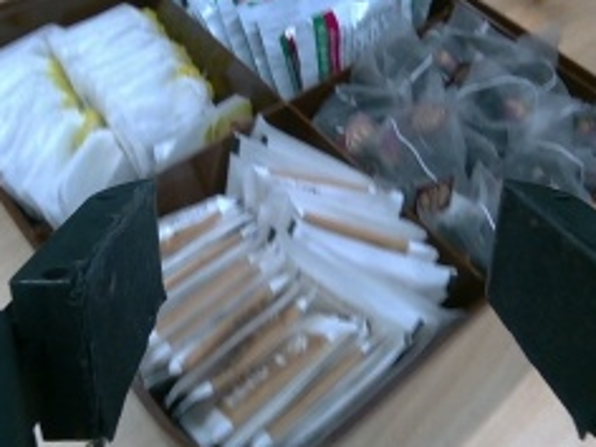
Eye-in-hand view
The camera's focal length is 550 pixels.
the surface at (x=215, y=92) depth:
299 mm
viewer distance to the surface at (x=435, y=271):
215 mm
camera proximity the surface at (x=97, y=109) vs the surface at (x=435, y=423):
The surface at (x=435, y=423)
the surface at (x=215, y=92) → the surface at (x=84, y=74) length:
67 mm
